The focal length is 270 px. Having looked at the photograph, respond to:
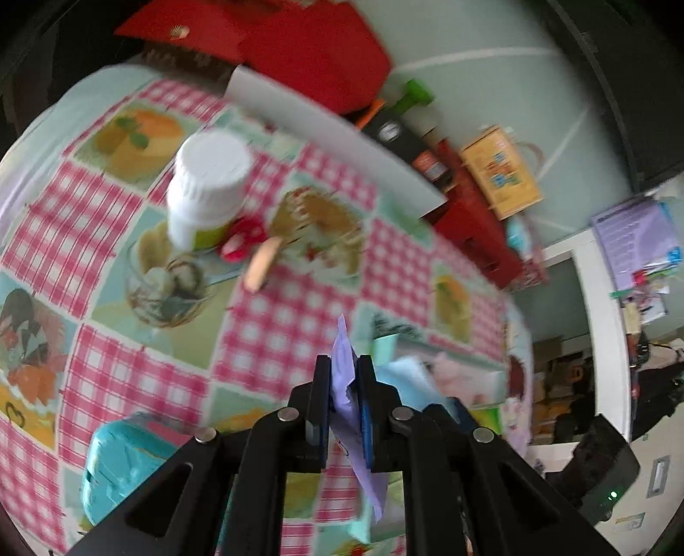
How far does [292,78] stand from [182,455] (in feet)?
1.290

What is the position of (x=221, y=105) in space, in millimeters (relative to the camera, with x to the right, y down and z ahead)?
(-152, -223, 261)

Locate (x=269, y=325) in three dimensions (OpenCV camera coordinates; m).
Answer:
(-0.063, 0.041, 0.223)

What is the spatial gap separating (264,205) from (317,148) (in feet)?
0.524

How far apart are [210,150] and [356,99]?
0.862 feet

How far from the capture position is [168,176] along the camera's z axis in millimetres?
205

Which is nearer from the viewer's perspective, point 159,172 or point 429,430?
point 429,430

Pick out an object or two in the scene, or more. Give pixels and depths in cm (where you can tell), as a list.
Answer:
- flat cloth sheet (347,369): 9.9 cm
- glossy pink-checked tablecloth (272,326): 22.5 cm
- red-and-white trinket (239,242): 22.7 cm
- white ribbed-cap bottle (208,188): 13.5 cm
- tan disc (264,264)
- teal box (121,461)

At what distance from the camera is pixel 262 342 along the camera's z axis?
21.4 centimetres

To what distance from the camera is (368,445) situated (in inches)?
2.60

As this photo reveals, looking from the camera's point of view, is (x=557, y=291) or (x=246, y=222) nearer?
(x=246, y=222)

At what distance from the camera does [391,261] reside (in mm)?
343

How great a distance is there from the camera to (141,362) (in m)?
0.149

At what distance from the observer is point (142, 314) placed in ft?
0.532

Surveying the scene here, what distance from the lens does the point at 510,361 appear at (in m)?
0.483

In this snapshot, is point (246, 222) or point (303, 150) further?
point (303, 150)

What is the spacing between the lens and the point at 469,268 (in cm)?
47.9

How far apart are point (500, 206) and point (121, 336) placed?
696 mm
